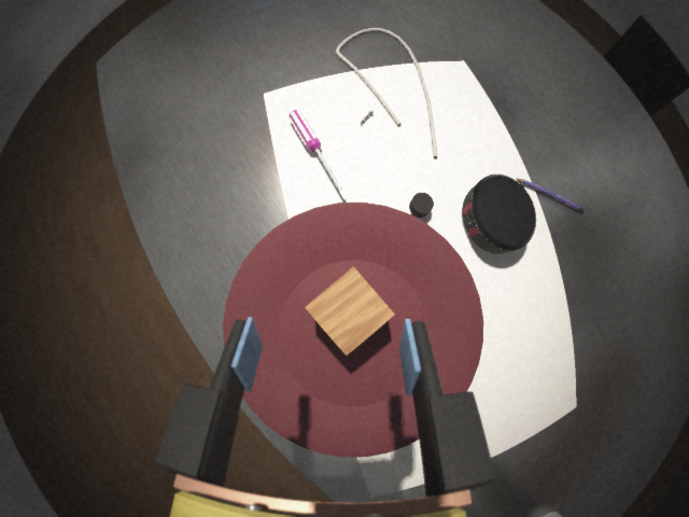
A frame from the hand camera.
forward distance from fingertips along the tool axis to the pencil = 190 mm
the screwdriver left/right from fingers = 31 mm left
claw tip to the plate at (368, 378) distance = 156 mm
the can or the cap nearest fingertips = the cap
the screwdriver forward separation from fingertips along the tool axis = 215 mm
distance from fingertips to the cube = 87 mm
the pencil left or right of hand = right
